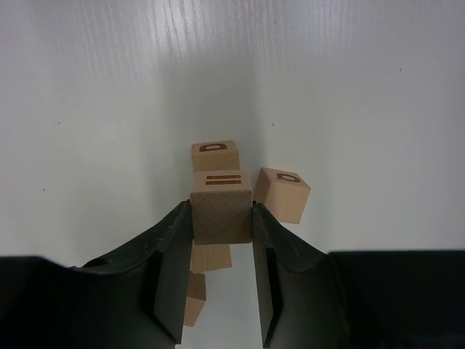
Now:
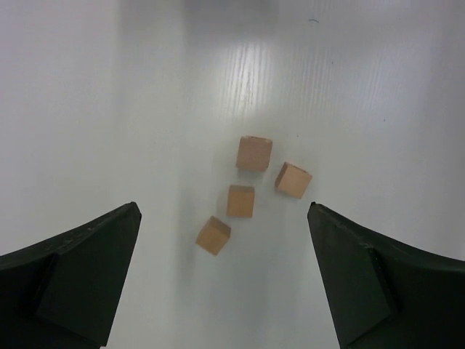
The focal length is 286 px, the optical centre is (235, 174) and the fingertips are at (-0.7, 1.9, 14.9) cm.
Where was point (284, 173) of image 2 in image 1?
[267, 192]
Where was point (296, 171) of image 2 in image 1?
[284, 185]
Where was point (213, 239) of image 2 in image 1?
[190, 312]
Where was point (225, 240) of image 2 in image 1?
[201, 305]
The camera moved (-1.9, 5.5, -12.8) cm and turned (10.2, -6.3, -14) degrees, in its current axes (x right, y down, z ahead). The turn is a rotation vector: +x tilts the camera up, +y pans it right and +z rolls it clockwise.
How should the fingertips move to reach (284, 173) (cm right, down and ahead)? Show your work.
In image 1: (267, 192)
Lens distortion: small
Without the rotation = (267, 192) rotated by (-10.2, 6.3, 14) degrees = (289, 256)
Disparity in y = 256 - 173 = 83 px
Pixels from centre = 256 - 174 = 82 px
Depth = (focal length * move down - pixels from centre * move ahead) / disparity = (286 * 5.5 - 82 * (-12.8)) / 83 = (1573 - (-1049.6)) / 83 = 2622.6 / 83 = 31.6 cm
Right of the camera = (x - centre x) * depth / focal length = (284 - 235) * 31.6 / 286 = 5.4 cm
Down from the camera = (y - centre y) * depth / focal length = (173 - 174) * 31.6 / 286 = -0.1 cm
From the fingertips = (right, down, depth) - fingertips = (5.4, -0.1, 31.6) - (-0.7, 1.9, 14.9) = (6.1, -2.0, 16.7) cm
Between the fingers? no
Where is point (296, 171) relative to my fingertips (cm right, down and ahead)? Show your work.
In image 1: (284, 185)
Lens distortion: small
Without the rotation = (284, 185) rotated by (-10.2, 6.3, 14) degrees = (308, 254)
Disparity in y = 254 - 171 = 83 px
Pixels from centre = 254 - 174 = 80 px
Depth = (focal length * move down - pixels from centre * move ahead) / disparity = (286 * 5.5 - 80 * (-12.8)) / 83 = (1573 - (-1024)) / 83 = 2597 / 83 = 31.3 cm
Right of the camera = (x - centre x) * depth / focal length = (296 - 235) * 31.3 / 286 = 6.7 cm
Down from the camera = (y - centre y) * depth / focal length = (171 - 174) * 31.3 / 286 = -0.3 cm
From the fingertips = (right, down, depth) - fingertips = (6.7, -0.3, 31.3) - (-0.7, 1.9, 14.9) = (7.4, -2.2, 16.4) cm
Between the fingers? no
